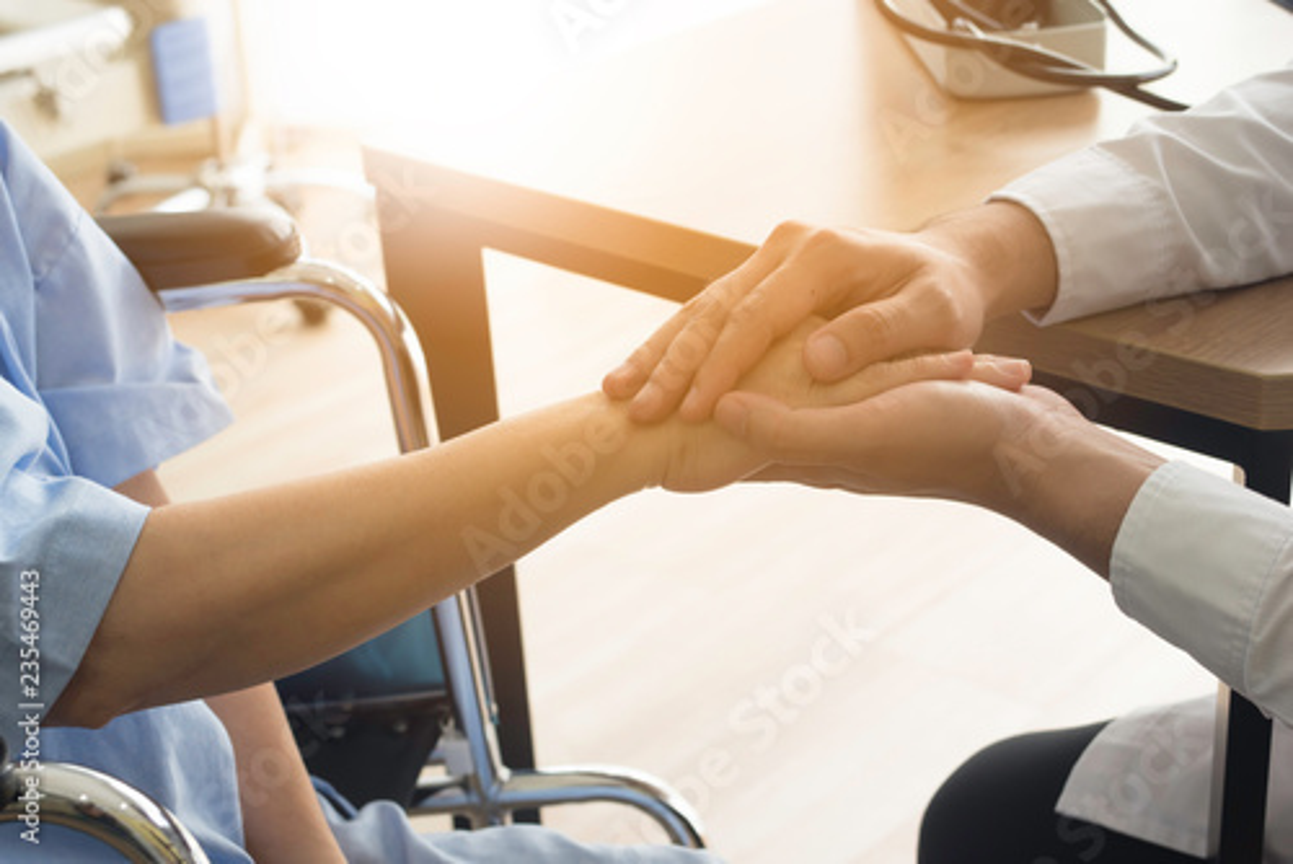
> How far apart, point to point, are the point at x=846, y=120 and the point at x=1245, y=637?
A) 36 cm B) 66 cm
B
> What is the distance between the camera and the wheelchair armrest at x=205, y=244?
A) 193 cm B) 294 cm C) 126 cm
A
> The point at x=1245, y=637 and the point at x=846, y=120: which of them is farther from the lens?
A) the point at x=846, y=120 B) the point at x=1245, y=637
A
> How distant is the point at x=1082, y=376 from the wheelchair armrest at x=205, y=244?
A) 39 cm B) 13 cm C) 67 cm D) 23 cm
C
